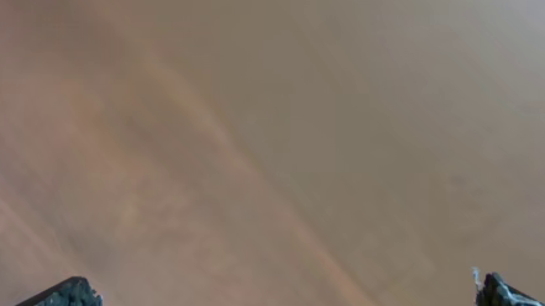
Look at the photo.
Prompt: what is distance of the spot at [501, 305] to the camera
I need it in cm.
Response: 8.4 centimeters.

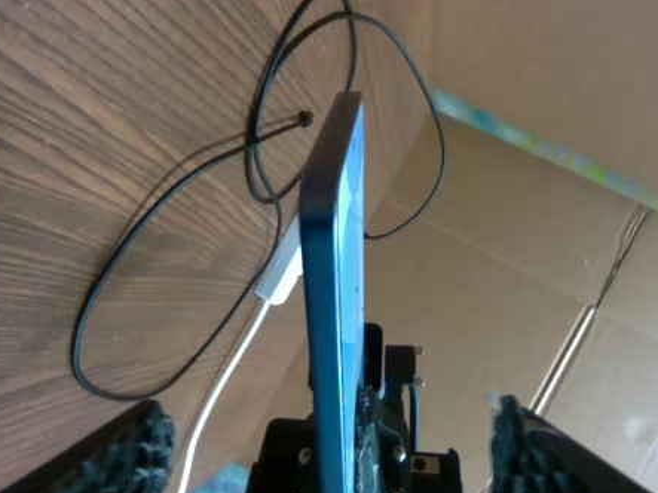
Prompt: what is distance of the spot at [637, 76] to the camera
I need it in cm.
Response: 60.7 centimeters.

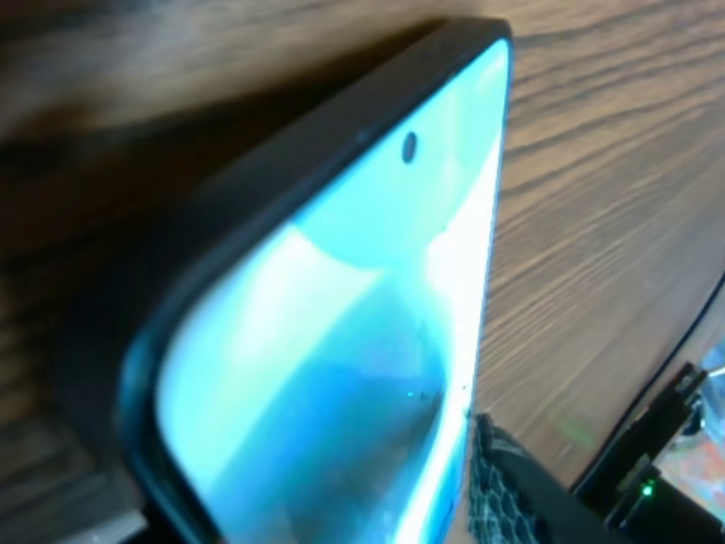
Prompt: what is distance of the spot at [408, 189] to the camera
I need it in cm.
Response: 6.5 centimeters.

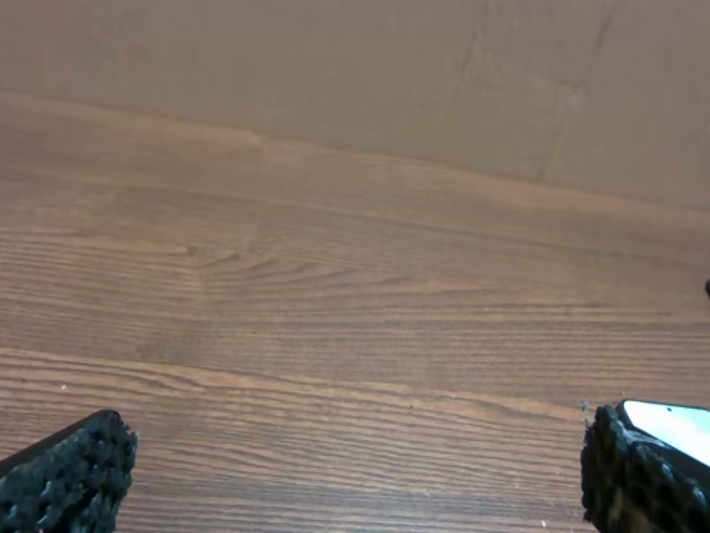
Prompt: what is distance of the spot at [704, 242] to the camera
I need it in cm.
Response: 58.5 centimeters.

